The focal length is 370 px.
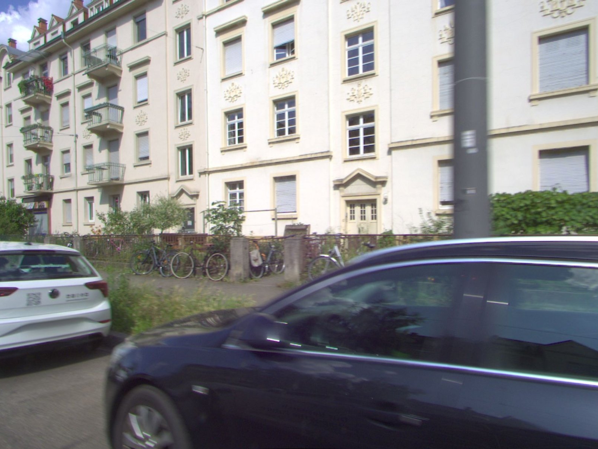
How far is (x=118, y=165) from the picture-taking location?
22.1 m

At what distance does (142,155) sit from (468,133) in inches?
829

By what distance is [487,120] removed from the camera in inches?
127

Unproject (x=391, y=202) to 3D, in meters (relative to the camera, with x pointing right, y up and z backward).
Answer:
(3.38, 0.78, -13.40)

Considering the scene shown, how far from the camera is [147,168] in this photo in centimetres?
2077

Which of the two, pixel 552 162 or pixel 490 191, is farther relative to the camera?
pixel 552 162

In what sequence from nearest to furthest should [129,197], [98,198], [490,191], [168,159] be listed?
[490,191], [168,159], [129,197], [98,198]

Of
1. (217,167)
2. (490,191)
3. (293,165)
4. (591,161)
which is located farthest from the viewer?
(217,167)

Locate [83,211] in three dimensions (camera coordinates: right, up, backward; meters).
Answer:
(-14.28, 0.84, -24.36)

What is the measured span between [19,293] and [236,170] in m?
13.6

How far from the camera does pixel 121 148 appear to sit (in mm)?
22070

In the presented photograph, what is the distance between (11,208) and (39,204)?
22.5ft

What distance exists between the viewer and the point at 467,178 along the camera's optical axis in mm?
3290

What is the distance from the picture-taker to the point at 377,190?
13650 mm

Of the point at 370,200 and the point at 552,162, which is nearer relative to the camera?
the point at 552,162

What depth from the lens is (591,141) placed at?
33.7ft

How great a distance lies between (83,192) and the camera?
960 inches

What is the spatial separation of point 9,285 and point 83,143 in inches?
944

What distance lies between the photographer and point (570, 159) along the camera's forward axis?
10.7 meters

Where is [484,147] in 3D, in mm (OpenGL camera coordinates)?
(1625, 643, -3221)

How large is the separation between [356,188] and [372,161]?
1147 mm

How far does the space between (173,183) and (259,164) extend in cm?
597

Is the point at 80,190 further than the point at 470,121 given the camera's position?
Yes
